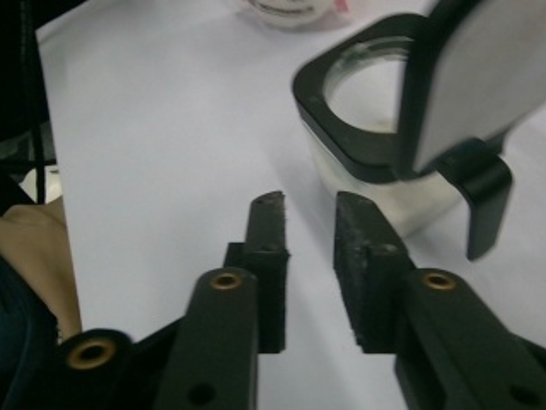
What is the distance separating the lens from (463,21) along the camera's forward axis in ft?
0.26

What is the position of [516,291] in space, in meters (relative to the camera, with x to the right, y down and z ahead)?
(0.119, 0.042, 0.178)

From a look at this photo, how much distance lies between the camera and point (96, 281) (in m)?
0.26

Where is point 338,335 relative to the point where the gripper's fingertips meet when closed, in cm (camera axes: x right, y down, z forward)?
(2.3, 6.2, 8.0)

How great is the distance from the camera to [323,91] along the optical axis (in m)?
0.17

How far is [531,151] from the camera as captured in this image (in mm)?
211

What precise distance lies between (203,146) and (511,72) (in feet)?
0.73

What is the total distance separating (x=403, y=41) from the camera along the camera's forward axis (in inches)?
6.69

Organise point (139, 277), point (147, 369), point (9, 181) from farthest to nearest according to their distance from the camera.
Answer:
point (9, 181)
point (139, 277)
point (147, 369)

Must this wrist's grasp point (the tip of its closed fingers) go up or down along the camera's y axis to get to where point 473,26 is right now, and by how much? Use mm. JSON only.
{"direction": "up", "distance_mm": 47}

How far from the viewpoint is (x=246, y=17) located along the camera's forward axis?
35.2cm

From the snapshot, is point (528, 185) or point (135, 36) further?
point (135, 36)

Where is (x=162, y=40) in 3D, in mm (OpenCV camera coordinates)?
(-111, -167, 376)

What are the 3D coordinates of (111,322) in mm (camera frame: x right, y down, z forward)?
(-102, 74, 237)

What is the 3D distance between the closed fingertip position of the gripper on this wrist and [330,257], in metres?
0.11

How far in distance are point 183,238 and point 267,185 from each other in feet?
0.22

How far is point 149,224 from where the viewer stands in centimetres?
26.7

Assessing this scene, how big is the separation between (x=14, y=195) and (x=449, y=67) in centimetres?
53.6

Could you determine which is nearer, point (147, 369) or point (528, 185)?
point (147, 369)

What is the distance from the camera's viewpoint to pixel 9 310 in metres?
0.26

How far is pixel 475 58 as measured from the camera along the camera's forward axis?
3.61 inches

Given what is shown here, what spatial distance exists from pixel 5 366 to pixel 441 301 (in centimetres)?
28.5

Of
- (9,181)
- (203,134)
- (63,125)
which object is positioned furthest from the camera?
(9,181)

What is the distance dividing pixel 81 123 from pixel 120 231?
0.14 meters

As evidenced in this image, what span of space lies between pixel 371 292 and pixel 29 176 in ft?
4.83

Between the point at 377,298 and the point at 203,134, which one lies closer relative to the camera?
the point at 377,298

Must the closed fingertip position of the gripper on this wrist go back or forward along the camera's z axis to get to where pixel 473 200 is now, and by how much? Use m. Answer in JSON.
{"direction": "forward", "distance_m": 0.022}
